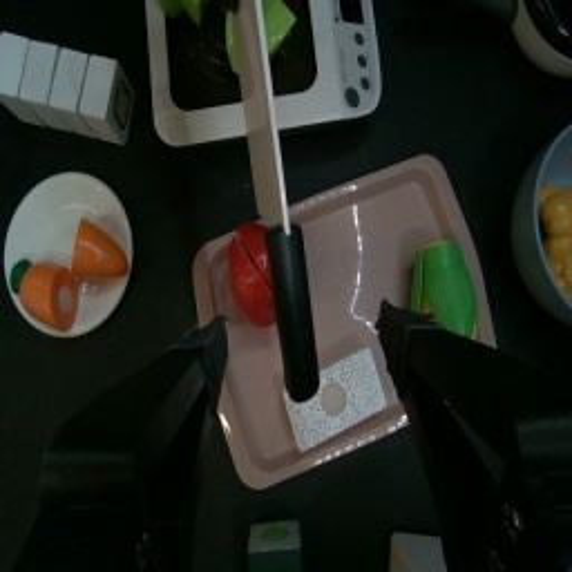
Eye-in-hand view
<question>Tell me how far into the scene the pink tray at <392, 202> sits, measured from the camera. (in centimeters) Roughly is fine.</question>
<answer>The camera is 31 centimeters from the pink tray at <392, 202>.</answer>
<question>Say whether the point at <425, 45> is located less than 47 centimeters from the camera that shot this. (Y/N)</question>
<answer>Y.</answer>
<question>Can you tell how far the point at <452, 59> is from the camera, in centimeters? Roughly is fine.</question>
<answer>About 33 centimeters from the camera.</answer>
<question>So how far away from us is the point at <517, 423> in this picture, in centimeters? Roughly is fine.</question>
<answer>I'd estimate 7 centimeters.</answer>
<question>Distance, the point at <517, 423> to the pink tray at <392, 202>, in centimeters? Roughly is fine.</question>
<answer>Approximately 25 centimeters.</answer>
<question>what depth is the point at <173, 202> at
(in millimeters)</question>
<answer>That's 309 millimeters.</answer>
